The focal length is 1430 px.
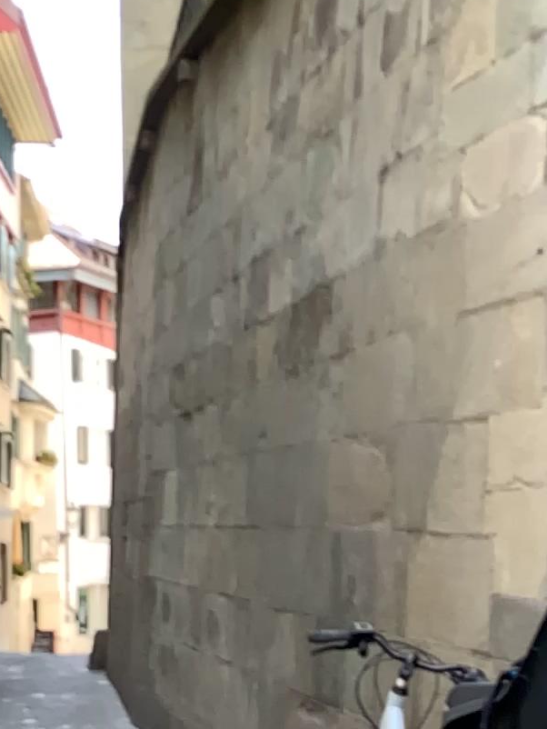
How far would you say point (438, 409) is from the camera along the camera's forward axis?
4545 millimetres

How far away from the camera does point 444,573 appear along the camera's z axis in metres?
4.38

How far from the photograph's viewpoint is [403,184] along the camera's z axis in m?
4.99

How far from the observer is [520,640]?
379 cm

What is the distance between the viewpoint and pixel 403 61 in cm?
513

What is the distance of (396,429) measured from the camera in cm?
486

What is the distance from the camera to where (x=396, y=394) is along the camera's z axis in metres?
4.89

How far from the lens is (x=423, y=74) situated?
16.1 feet
